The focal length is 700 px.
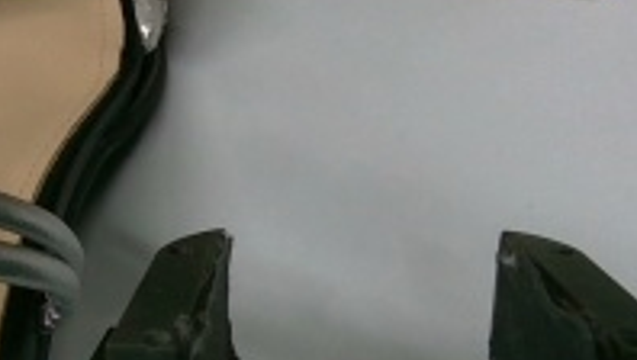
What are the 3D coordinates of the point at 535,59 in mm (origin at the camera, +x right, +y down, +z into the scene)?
(54, -30, 180)

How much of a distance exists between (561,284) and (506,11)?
122 millimetres

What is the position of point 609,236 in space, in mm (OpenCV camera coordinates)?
(62, 12, 150)

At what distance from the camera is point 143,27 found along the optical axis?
0.609 ft

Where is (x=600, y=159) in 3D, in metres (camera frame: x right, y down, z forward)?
(0.064, -0.004, 0.161)

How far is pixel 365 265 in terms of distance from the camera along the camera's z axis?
155 mm

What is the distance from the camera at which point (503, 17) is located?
0.189 metres

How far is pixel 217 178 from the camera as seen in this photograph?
0.569 feet

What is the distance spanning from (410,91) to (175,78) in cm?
6.4

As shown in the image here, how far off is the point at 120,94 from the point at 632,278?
0.121m

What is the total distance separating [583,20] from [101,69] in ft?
0.402

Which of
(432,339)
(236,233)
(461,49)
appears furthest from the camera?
(461,49)

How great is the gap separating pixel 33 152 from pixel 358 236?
0.073 m

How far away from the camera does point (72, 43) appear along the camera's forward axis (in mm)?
184

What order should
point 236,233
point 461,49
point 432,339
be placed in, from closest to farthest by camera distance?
point 432,339 < point 236,233 < point 461,49

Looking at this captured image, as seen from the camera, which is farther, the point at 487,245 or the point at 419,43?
the point at 419,43

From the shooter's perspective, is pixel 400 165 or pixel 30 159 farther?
pixel 400 165

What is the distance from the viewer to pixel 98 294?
0.160 meters

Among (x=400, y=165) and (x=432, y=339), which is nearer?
(x=432, y=339)

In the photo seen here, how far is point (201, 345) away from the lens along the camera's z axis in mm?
78

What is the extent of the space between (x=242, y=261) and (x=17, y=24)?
0.097 meters

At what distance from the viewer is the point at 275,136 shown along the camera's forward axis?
0.178m

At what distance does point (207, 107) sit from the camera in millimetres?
186
